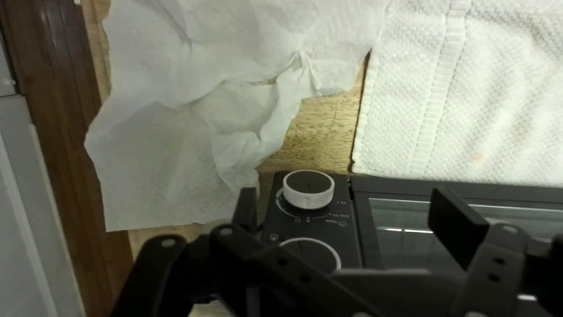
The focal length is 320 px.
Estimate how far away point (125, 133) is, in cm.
31.5
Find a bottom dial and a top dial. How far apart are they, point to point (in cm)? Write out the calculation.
Bottom dial: pixel (308, 189), depth ≈ 25.8 cm
Top dial: pixel (314, 254), depth ≈ 19.6 cm
Offset in the image plane ≈ 3.3 cm
Depth offset = 25.8 − 19.6 = 6.2 cm
Distance = √(offset in the image plane² + depth offset²) = √(3.3² + 6.2²) = 7.0 cm
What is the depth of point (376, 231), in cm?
24.7
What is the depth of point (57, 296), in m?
1.551
